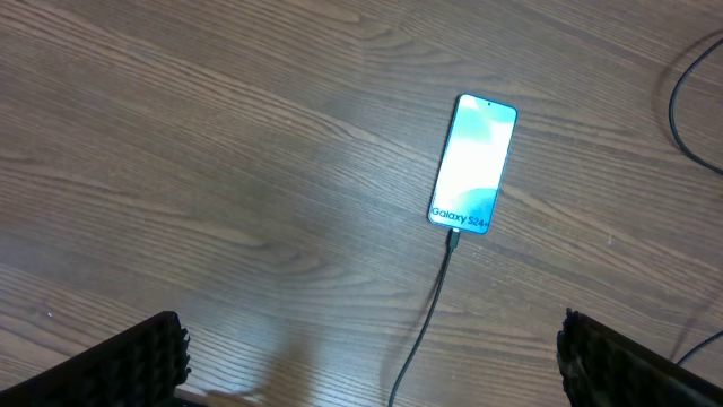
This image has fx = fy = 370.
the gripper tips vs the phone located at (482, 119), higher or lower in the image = Lower.
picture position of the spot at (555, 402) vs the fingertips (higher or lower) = Lower.
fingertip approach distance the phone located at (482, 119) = 36.2 cm.
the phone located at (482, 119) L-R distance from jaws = Right: 14.2 cm.
